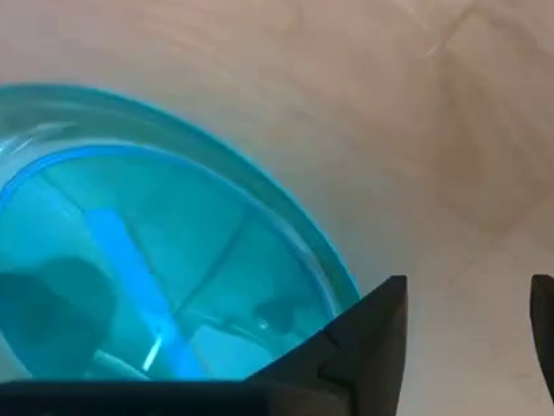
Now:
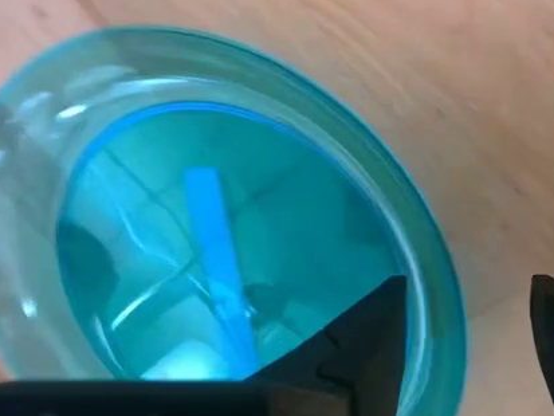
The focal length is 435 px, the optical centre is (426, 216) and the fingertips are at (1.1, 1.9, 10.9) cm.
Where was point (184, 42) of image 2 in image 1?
[45, 92]
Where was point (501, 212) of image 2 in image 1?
[378, 196]
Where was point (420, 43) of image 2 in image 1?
[263, 49]
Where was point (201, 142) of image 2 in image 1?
[92, 185]
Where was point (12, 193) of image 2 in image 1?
out of view
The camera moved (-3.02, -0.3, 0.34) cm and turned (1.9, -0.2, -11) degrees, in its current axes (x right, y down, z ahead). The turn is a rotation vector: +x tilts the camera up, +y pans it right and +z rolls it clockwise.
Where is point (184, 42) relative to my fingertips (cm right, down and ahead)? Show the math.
In image 1: (45, 92)
Lens distortion: small
Corrected for the turn = (45, 92) rotated by (-1.9, 0.2, 11) degrees = (81, 39)
Parallax in x = 81 - 184 = -103 px
Pixels from centre = 81 - 426 = -345 px
Depth = (focal length * move right - pixels from centre * move ahead) / parallax = (435 * (-3.02) - (-345) * 0.34) / (-103) = (-1313.7 - (-117.3)) / (-103) = -1196.4 / (-103) = 11.6 cm
Right of the camera = (x - centre x) * depth / focal length = (184 - 426) * 11.6 / 435 = -6.5 cm
Down from the camera = (y - centre y) * depth / focal length = (42 - 216) * 11.6 / 435 = -4.6 cm
From the fingertips = (right, down, depth) - fingertips = (-6.5, -4.6, 11.6) - (1.1, 1.9, 10.9) = (-7.6, -6.5, 0.7) cm
Between the fingers? no
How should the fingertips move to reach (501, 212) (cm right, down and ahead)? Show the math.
In image 1: (378, 196)
Lens distortion: small
Corrected for the turn = (378, 196) rotated by (-1.9, 0.2, 11) degrees = (383, 202)
Parallax in x = 383 - 501 = -118 px
Pixels from centre = 383 - 426 = -43 px
Depth = (focal length * move right - pixels from centre * move ahead) / parallax = (435 * (-3.02) - (-43) * 0.34) / (-118) = (-1313.7 - (-14.62)) / (-118) = -1299.08 / (-118) = 11.0 cm
Right of the camera = (x - centre x) * depth / focal length = (501 - 426) * 11.0 / 435 = 1.9 cm
Down from the camera = (y - centre y) * depth / focal length = (212 - 216) * 11.0 / 435 = -0.1 cm
From the fingertips = (right, down, depth) - fingertips = (1.9, -0.1, 11.0) - (1.1, 1.9, 10.9) = (0.8, -2.0, 0.1) cm
Between the fingers? no
